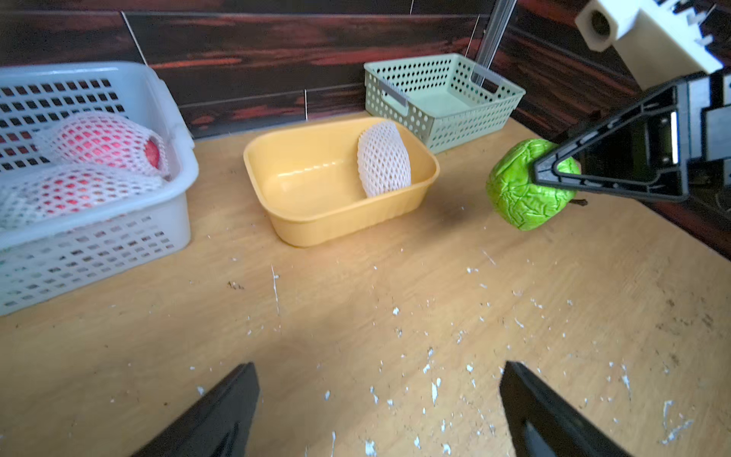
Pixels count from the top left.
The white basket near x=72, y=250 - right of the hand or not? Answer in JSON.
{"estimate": false}
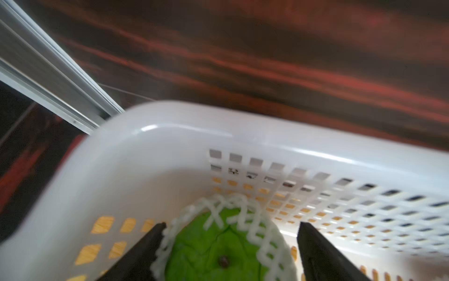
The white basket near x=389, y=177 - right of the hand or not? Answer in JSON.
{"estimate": true}
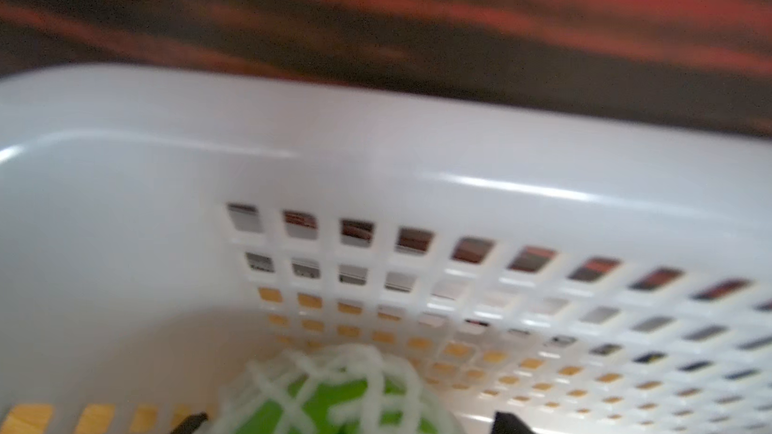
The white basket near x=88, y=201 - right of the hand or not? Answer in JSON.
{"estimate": false}
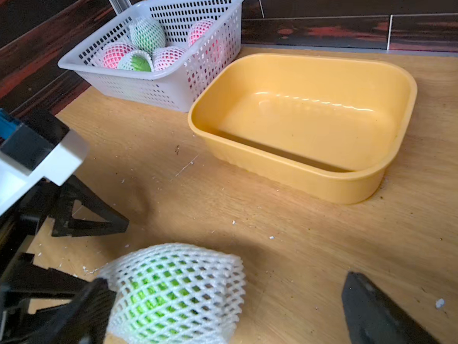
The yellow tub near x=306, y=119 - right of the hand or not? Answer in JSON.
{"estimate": true}
